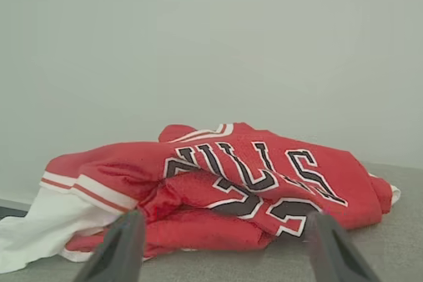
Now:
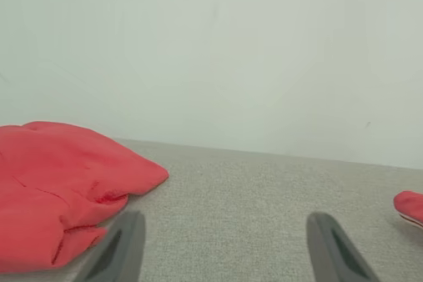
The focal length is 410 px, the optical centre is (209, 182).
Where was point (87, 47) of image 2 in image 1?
[250, 69]
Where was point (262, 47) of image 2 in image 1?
[421, 65]
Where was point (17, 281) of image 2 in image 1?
[224, 260]
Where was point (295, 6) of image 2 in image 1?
out of view
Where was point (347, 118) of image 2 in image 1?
out of view
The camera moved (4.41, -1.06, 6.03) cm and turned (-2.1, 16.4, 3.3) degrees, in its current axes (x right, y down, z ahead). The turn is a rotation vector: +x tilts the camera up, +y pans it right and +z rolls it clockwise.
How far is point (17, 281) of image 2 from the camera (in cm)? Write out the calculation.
Same point in image 1: (224, 260)
Lens distortion: small
Corrected for the turn = (224, 260) rotated by (2.1, -16.4, -3.3) degrees = (109, 249)
Shift in x = 109 - 17 = 92 px
Pixels from centre = 109 - 209 = -100 px
Depth = (focal length * move right - pixels from centre * move ahead) / shift = (410 * 4.41 - (-100) * 6.03) / 92 = (1808.1 - (-603)) / 92 = 2411.1 / 92 = 26.2 cm
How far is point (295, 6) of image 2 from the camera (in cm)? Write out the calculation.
Same point in image 1: out of view, so can't triangulate
Estimated depth ~ 58.1 cm
